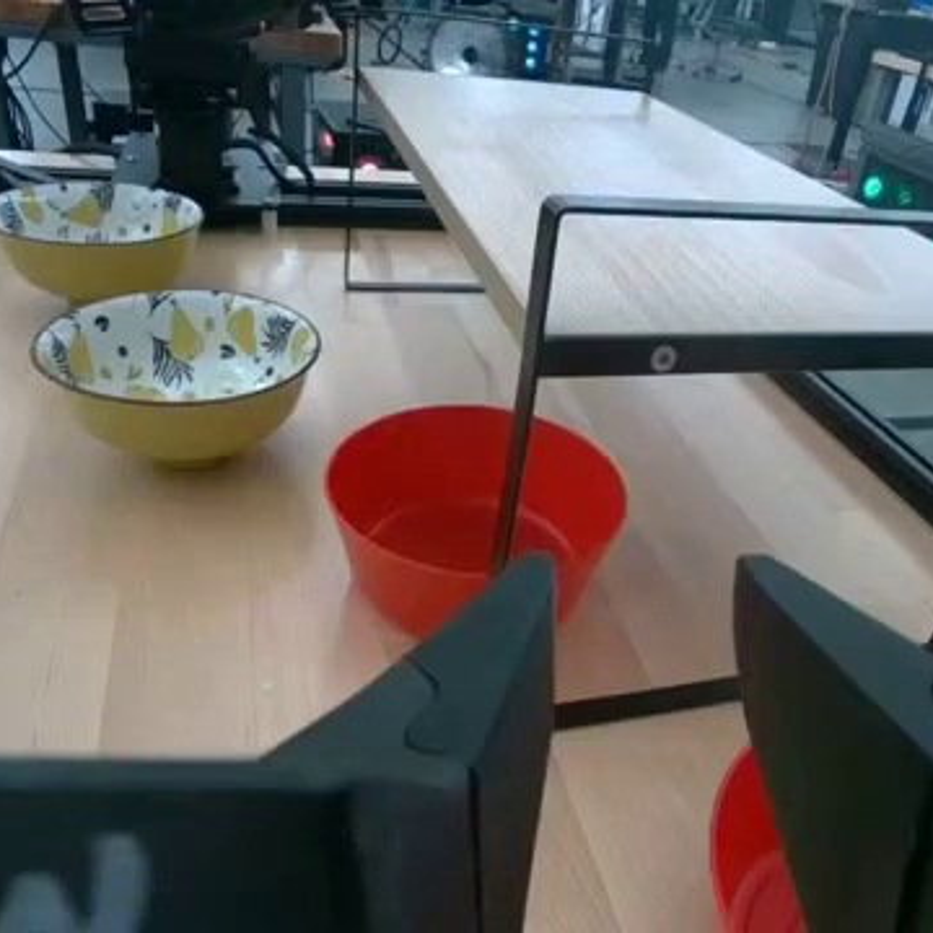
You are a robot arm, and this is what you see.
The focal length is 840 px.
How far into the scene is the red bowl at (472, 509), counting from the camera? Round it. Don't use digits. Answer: thirty-seven centimetres
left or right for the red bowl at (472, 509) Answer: left
